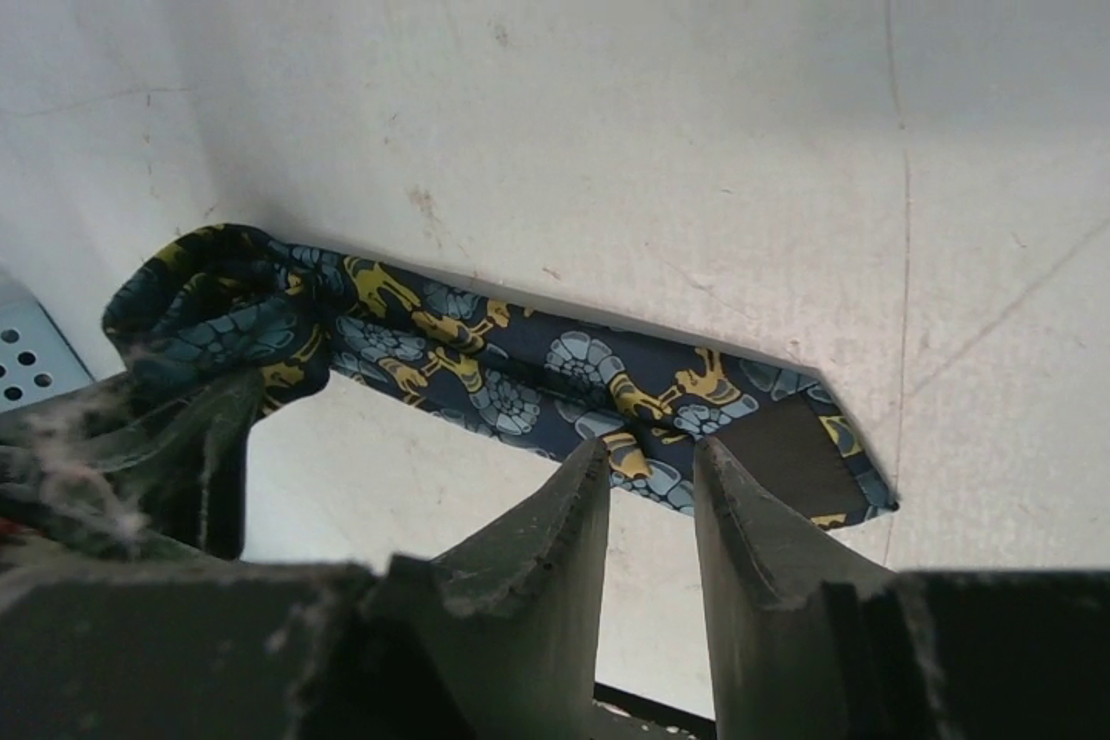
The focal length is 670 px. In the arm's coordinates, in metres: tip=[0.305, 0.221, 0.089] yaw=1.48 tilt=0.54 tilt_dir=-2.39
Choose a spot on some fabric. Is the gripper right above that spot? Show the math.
Fabric: pixel (244, 299)
Going straight down, the gripper lands at: (754, 306)
Offset right in the picture ≈ -0.203 m
Offset up in the picture ≈ -0.018 m
Picture right, in the arm's axes = (cos(yaw), sin(yaw)) = (cos(1.48), sin(1.48)) = (0.091, 0.996)
Picture up, in the arm's axes = (-sin(yaw), cos(yaw)) = (-0.996, 0.091)
Move = offset right × picture right + offset up × picture up = -0.203 × (0.091, 0.996) + (-0.018) × (-0.996, 0.091) = (-0.001, -0.204) m
New position = tip + move = (0.305, 0.221) + (-0.001, -0.204) = (0.304, 0.017) m
Length of the move = √((-0.001)² + (-0.204)²) = 0.204 m
Lined up (within 0.02 m)? 0.204 ≥ 0.02, so no
